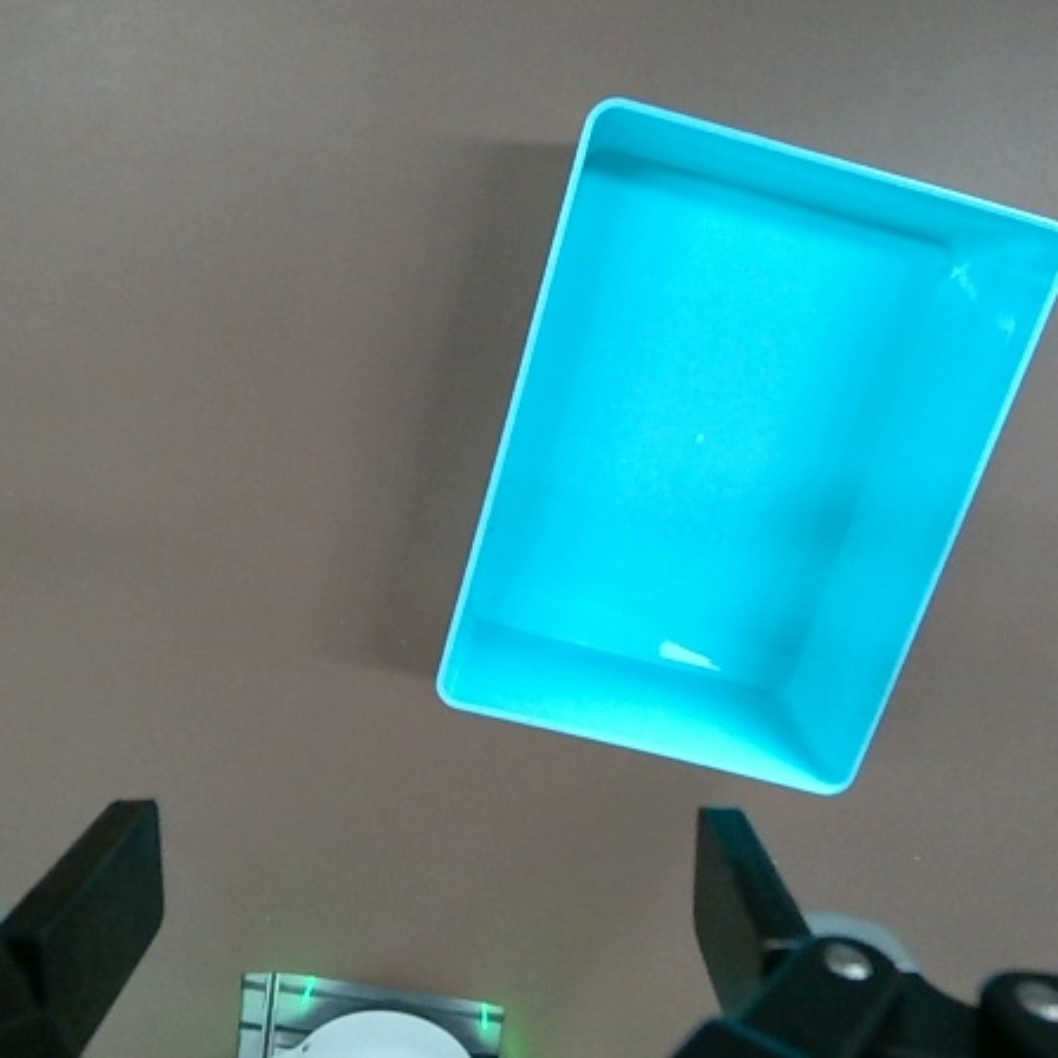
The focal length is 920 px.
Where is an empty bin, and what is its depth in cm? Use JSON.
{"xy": [539, 445], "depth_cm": 56.0}
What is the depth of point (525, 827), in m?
0.634
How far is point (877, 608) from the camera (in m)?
0.496
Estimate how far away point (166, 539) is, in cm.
57.9
